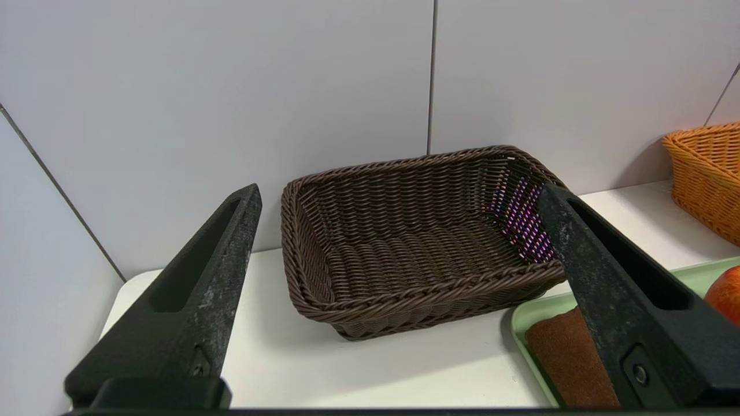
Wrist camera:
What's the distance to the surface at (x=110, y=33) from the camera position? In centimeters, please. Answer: 31.9 cm
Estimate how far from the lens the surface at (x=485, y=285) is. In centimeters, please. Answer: 31.0 cm
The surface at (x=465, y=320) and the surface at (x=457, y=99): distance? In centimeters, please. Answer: 24.3 cm
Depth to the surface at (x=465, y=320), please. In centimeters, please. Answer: 39.3 cm
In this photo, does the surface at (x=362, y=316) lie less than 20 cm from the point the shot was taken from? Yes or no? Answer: no
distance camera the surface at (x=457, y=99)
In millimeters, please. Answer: 418 mm
